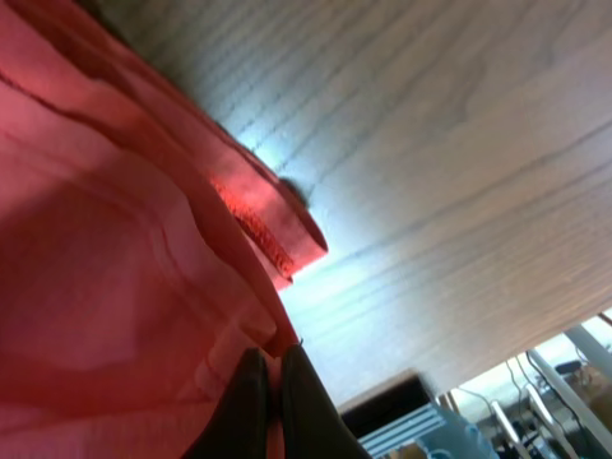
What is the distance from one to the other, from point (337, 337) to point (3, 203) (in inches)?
7.11

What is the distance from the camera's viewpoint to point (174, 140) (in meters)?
0.126

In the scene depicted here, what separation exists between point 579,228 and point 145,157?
240 millimetres

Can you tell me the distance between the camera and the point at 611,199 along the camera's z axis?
23.8cm

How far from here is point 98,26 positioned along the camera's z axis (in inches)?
3.98

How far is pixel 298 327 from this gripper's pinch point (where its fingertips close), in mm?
130

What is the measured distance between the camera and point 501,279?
259 mm

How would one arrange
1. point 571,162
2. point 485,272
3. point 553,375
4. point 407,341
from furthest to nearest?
1. point 553,375
2. point 407,341
3. point 485,272
4. point 571,162

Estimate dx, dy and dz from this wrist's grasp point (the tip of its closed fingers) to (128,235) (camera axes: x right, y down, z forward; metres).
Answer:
(-0.052, -0.032, 0.042)

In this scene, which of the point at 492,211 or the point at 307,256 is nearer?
the point at 307,256

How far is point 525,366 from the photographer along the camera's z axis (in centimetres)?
254.6

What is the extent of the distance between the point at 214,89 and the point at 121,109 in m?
0.028

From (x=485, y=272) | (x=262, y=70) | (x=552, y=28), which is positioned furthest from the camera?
(x=485, y=272)

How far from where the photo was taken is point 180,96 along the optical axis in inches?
4.73

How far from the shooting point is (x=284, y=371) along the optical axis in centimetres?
7.9

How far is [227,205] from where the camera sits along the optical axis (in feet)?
0.475

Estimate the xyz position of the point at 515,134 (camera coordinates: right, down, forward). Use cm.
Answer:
(8.7, -4.0, 17.9)

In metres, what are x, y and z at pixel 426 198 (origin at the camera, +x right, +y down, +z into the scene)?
(0.053, -0.014, 0.188)

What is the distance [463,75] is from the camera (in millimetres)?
151

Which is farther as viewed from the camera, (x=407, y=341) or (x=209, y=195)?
(x=407, y=341)

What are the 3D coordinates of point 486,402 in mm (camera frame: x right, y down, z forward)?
(1135, 1094, 2710)

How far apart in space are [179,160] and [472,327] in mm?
240

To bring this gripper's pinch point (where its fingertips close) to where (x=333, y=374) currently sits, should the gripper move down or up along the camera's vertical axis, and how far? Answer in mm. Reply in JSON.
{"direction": "down", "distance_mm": 60}

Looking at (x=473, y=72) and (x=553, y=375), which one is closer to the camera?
(x=473, y=72)

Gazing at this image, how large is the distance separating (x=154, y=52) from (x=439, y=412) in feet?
1.060

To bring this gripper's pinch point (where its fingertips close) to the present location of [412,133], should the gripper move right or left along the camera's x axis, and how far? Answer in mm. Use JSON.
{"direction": "right", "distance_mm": 48}

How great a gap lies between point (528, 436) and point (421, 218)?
3.260 m
